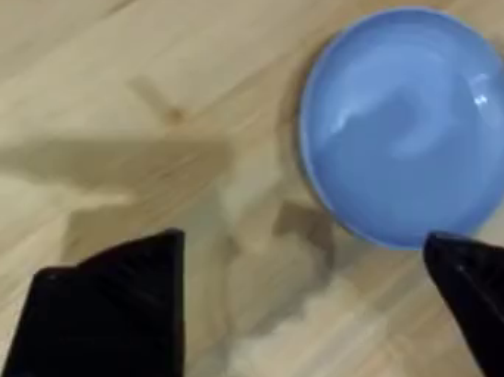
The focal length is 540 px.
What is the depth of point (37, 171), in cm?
36.3
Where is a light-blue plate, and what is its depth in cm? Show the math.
Position in the image: (410, 134)
Edges: (409, 8), (409, 248)
Size in the image = 248 - 8 = 240 px
True size ≈ 17.6 cm
Distance from the camera = focal length × true size / size in the image = 540 × 17.6 / 240 = 39.6 cm
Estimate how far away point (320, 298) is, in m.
0.40
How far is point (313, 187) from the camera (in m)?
0.40
